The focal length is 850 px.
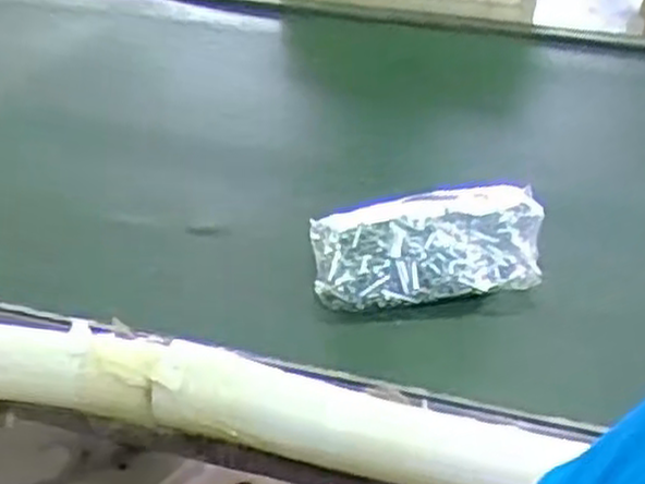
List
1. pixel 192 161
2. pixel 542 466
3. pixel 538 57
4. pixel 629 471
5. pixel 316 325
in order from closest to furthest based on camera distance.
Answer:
pixel 629 471 < pixel 542 466 < pixel 316 325 < pixel 192 161 < pixel 538 57

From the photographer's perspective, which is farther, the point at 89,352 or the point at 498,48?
the point at 498,48

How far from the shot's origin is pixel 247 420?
0.795 metres

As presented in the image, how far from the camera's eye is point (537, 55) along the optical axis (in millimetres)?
1515

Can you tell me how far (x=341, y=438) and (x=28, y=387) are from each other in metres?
0.318

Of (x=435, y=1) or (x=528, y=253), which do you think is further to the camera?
(x=435, y=1)

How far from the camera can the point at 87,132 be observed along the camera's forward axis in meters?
1.427

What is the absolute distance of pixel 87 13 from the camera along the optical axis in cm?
190.6

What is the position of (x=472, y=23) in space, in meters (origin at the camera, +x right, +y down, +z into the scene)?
(0.300, -0.438, 1.694)

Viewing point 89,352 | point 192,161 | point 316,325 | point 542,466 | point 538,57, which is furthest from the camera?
point 538,57

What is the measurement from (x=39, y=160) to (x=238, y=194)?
31.2 centimetres

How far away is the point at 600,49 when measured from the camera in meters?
1.509

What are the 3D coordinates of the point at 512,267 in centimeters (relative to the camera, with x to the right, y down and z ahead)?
(22.6, 3.0, 100.3)

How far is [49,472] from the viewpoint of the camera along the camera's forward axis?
1.947 meters

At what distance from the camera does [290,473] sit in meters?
0.866

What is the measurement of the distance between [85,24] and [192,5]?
0.250 m

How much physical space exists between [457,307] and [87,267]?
45.4 cm

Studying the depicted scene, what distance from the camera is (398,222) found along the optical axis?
39.63 inches

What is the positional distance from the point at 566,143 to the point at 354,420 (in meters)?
0.824

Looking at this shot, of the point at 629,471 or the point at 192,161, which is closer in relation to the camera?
the point at 629,471

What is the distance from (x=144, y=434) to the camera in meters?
0.870

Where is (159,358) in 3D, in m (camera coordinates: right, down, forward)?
(-0.161, 0.115, 0.850)

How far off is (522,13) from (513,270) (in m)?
0.990
